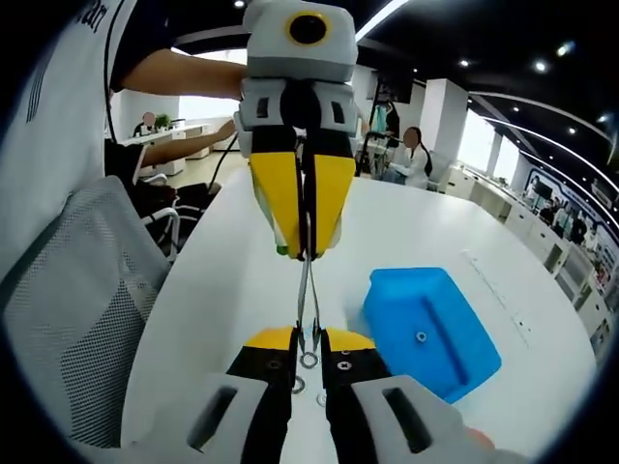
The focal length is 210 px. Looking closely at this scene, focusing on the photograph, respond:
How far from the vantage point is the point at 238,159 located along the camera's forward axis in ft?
11.371

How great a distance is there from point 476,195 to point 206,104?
5239mm

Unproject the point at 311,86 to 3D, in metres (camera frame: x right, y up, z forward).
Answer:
(0.001, 0.105, 0.115)

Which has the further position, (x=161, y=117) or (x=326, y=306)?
(x=161, y=117)

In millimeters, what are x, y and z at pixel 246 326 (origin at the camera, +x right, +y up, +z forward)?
(-69, -96, 197)

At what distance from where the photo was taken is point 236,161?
332.1 cm

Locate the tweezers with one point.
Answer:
(302, 294)

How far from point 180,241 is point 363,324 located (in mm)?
771

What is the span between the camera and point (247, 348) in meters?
0.080

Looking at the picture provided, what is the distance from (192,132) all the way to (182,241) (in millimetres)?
3491

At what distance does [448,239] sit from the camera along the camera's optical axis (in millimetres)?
429

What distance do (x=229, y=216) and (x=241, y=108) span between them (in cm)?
31.0

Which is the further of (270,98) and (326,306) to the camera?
(326,306)

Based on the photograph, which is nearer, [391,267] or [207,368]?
[207,368]

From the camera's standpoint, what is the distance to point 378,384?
0.053 metres

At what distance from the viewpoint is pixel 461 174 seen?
2.470 metres

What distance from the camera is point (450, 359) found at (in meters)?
0.171

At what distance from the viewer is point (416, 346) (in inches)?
7.51
